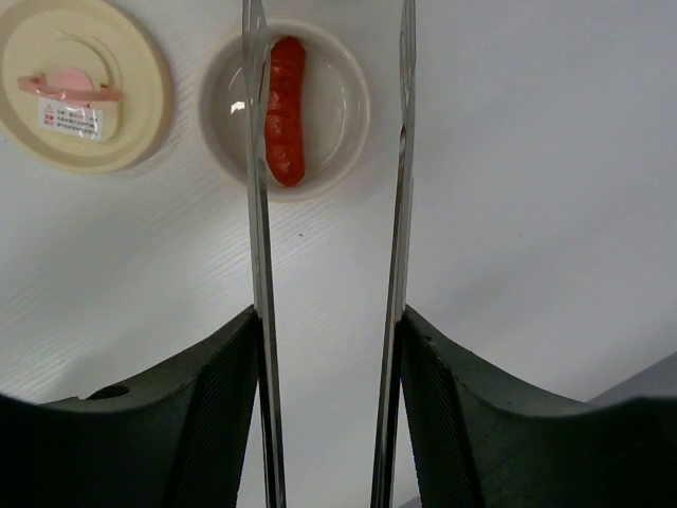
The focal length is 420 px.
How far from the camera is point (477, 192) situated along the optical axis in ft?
1.14

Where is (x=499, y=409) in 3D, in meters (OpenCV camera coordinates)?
(0.025, 0.024, 0.064)

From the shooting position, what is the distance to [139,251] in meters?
0.33

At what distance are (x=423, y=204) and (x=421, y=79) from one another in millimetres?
97

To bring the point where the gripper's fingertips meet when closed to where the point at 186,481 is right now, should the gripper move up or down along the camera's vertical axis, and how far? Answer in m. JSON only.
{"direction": "down", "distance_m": 0.021}

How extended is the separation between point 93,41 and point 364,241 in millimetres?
237

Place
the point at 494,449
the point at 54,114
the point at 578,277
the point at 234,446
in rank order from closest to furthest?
the point at 494,449 < the point at 234,446 < the point at 54,114 < the point at 578,277

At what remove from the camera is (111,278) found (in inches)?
13.19

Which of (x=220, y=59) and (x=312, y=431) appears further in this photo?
(x=312, y=431)

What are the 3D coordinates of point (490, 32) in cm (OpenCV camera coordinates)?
(11.4, -16.9, 30.8)

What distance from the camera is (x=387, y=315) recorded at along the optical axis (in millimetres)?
376

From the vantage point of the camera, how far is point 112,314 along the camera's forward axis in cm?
34.6

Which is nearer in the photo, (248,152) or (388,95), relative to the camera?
(248,152)

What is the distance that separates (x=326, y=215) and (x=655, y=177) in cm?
29.6

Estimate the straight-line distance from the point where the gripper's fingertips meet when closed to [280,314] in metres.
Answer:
0.22

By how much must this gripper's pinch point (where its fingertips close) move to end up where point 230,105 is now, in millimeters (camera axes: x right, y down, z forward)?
(-71, -125, 136)

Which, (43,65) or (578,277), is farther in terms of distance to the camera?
(578,277)

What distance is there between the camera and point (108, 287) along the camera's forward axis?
0.34m

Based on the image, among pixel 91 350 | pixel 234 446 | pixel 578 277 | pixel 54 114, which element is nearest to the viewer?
pixel 234 446

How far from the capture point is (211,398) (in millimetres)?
89

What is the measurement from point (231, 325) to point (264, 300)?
0.24m

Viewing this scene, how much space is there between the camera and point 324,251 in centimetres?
35.0

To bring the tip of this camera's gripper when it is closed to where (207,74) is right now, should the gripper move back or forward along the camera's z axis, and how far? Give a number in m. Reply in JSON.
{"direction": "forward", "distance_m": 0.097}

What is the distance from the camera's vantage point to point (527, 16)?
0.31 meters

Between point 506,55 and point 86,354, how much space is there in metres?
0.42

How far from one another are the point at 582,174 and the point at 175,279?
14.09 inches

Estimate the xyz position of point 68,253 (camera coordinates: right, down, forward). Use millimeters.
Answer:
(-213, -3, 324)
